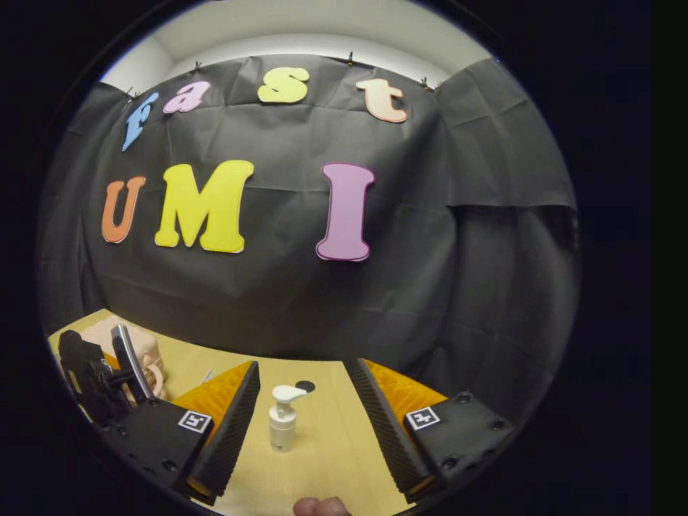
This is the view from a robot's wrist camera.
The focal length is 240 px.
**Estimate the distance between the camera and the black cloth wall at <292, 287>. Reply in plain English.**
The black cloth wall at <292, 287> sits about 0.706 metres away.

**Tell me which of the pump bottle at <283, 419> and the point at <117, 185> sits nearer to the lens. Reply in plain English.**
Closer: the pump bottle at <283, 419>

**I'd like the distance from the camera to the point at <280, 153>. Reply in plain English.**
0.680 metres or so.

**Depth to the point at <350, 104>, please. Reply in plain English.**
About 0.728 metres.

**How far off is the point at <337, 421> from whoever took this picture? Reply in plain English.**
Around 0.419 metres.

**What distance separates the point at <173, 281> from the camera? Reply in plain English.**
It's 0.641 metres away.

